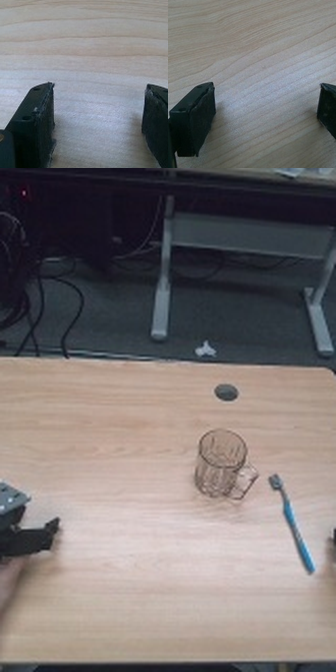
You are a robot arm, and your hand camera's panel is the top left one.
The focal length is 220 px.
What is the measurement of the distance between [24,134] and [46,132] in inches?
0.51

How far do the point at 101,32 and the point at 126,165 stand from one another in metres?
0.08

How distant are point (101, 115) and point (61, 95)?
0.02m

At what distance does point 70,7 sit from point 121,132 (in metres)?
0.09

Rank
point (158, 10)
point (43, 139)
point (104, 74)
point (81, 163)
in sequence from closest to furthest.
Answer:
point (43, 139), point (81, 163), point (104, 74), point (158, 10)

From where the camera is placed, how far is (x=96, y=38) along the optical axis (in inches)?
5.46

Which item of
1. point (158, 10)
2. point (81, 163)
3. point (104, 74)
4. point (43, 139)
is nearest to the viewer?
point (43, 139)

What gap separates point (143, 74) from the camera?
12.6 cm

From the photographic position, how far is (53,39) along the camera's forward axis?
0.453 feet

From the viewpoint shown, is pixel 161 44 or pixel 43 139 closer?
pixel 43 139

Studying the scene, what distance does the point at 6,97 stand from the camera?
117mm

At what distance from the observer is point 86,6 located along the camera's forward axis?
15.3cm

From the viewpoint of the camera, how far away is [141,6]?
15.4cm

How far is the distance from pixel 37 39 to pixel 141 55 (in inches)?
2.54

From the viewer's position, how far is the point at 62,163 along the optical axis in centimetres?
10.0

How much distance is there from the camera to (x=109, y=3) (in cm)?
15.5

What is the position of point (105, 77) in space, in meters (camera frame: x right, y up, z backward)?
(0.012, 0.003, -0.124)

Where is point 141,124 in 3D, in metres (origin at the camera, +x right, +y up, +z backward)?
(0.028, -0.020, -0.110)

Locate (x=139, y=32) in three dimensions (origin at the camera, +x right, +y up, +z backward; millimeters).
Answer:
(35, 33, -142)

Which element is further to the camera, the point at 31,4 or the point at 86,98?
the point at 31,4

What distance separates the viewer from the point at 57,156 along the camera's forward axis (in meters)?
0.10
